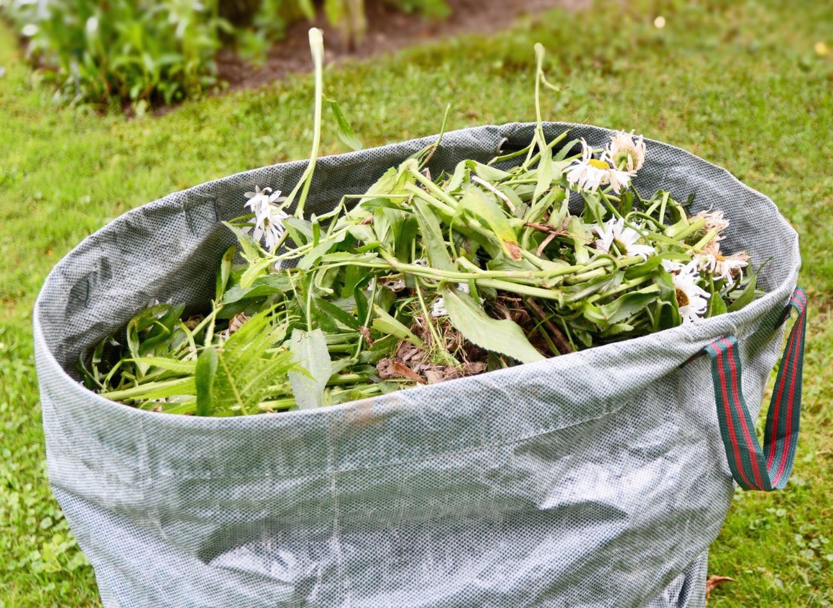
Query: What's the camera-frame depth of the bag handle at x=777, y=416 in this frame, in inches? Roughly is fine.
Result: about 46 in
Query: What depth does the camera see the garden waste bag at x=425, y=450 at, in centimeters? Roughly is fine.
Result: about 99 cm
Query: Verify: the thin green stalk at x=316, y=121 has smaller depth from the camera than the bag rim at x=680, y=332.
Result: nope
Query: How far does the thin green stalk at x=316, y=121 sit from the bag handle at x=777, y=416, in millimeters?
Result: about 534 mm
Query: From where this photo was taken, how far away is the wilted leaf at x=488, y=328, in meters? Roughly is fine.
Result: about 1.10 m
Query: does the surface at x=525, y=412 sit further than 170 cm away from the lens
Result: nope
